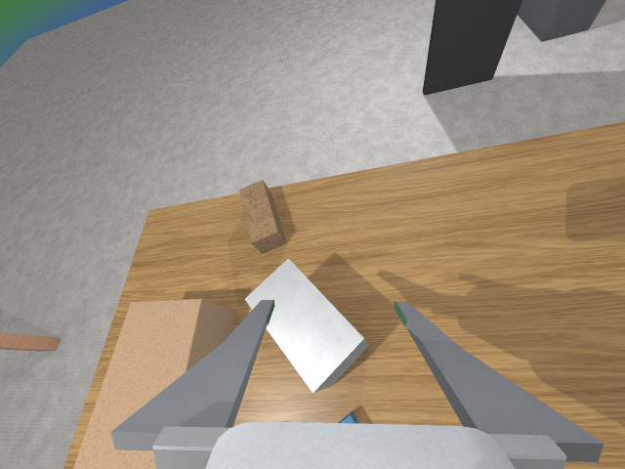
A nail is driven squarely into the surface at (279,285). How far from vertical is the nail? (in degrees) 0
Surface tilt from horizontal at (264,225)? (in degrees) 0
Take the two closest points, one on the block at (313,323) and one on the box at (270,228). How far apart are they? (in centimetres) 6.1
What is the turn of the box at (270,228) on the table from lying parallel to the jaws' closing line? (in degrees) 71
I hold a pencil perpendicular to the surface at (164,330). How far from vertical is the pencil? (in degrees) 0
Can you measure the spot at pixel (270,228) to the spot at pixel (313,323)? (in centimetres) 13.9
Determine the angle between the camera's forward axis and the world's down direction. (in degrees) 31
